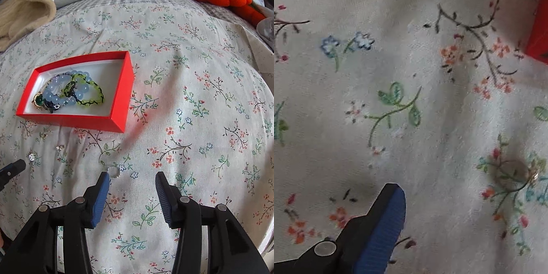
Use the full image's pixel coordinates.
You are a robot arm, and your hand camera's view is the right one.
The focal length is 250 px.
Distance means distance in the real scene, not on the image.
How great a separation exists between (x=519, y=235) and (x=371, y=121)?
8.7cm

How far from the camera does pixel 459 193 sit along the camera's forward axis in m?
0.134

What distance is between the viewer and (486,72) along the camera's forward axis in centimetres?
14.0

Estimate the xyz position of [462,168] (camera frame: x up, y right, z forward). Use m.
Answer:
(-0.015, 0.023, 0.135)

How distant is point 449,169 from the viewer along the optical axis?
5.31 inches

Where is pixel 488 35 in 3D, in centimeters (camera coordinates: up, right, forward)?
(5.2, 3.8, 14.2)

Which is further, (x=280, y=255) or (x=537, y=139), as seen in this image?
(x=537, y=139)

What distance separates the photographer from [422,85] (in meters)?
0.136

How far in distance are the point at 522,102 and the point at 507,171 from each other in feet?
0.117

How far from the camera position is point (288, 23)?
5.09 inches

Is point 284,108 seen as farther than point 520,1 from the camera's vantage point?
No

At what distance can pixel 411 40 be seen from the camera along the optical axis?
13.6 cm

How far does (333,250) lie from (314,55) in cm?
8.6

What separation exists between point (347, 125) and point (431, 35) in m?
0.058

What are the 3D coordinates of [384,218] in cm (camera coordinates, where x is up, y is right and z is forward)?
(-2.7, -1.0, 9.9)

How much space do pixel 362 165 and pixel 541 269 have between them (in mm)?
100

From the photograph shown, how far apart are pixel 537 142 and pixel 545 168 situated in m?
0.014

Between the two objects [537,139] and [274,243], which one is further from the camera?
[537,139]

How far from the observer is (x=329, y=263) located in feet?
0.252

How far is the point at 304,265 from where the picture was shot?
76 millimetres

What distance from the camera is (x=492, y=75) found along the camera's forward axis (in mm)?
141
